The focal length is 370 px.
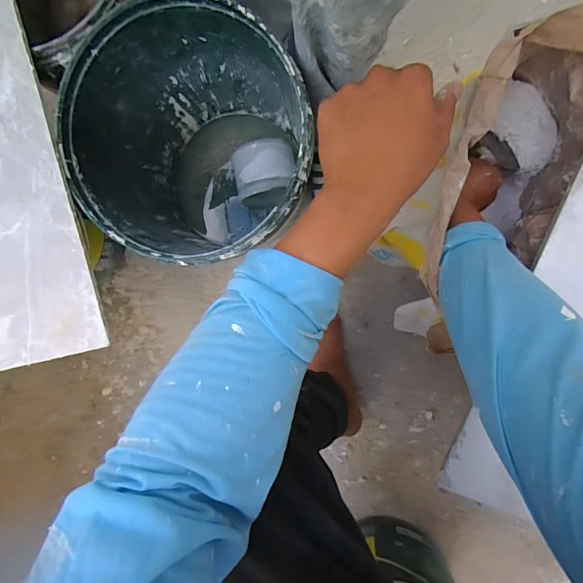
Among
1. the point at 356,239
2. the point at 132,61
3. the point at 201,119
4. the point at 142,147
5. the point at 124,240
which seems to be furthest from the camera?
the point at 201,119

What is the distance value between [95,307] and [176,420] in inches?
11.67

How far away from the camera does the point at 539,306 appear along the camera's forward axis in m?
0.318

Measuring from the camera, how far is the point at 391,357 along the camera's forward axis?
0.758 meters

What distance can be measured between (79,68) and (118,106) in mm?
83

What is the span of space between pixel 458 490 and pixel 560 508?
22.8 cm

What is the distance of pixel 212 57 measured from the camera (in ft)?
1.812

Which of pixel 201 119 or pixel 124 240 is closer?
pixel 124 240

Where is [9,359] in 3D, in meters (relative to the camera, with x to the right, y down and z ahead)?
(-0.357, 0.087, 0.466)

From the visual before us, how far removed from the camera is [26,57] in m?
0.455

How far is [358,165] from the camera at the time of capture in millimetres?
262

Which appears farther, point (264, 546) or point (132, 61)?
point (132, 61)

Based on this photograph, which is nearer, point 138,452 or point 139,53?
point 138,452

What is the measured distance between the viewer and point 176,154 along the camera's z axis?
735mm

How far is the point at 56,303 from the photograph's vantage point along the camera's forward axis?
45.6cm

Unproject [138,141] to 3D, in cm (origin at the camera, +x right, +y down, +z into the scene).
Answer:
(-25.0, -24.4, 61.1)

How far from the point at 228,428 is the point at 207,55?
54.1 cm

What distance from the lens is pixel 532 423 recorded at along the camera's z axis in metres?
0.244

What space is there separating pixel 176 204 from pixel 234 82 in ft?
0.796

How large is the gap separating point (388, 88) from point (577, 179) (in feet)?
0.902

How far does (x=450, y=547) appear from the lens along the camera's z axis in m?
0.761

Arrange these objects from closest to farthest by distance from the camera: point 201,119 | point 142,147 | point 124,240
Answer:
point 124,240 → point 142,147 → point 201,119

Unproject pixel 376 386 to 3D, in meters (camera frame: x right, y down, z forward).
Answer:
(0.176, 0.198, 0.764)
